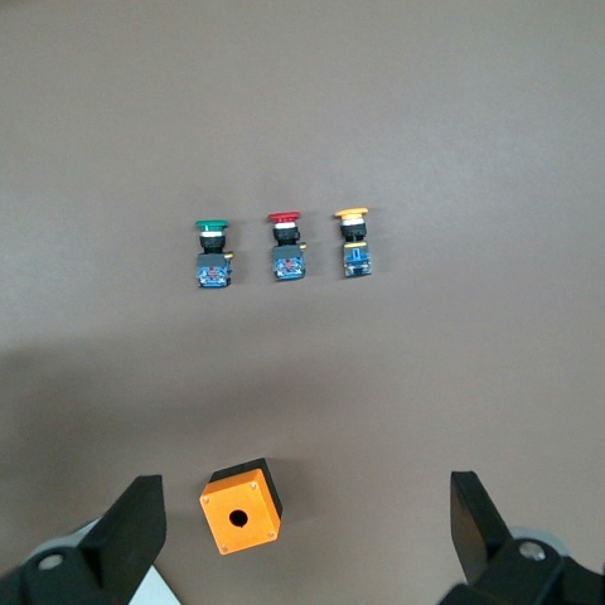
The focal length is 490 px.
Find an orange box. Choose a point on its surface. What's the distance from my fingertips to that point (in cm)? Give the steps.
Where the fingertips would meet: pixel (307, 482), depth ≈ 16.4 cm
Orange box: pixel (240, 501), depth ≈ 56.8 cm
Forward = object depth - fingertip depth = 56.8 - 16.4 = 40.4 cm
Right of the fingertips ≈ -10.5 cm
Down from the fingertips ≈ 17.0 cm
Total distance = √(forward² + right² + down²) = √(40.4² + (-10.5)² + 17.0²) = 45.1 cm
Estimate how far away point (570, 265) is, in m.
0.589
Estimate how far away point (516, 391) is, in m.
0.610
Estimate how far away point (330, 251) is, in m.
0.590
